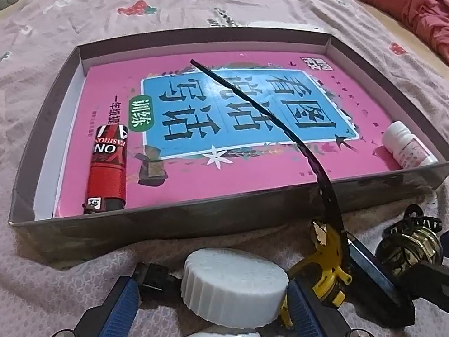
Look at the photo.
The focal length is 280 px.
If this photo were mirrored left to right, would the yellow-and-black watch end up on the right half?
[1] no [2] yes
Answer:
[1] no
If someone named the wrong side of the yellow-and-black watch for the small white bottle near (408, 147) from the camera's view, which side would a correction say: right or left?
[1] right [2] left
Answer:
[1] right
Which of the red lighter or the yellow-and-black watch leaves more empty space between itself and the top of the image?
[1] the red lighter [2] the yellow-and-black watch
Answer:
[2] the yellow-and-black watch
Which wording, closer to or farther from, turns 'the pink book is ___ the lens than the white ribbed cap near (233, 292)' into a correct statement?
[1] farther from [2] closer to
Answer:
[1] farther from
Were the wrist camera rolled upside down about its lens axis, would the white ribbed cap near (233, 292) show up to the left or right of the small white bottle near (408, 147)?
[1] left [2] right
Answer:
[2] right
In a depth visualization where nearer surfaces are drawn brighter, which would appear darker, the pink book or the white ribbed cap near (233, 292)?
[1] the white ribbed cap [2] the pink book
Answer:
[2] the pink book
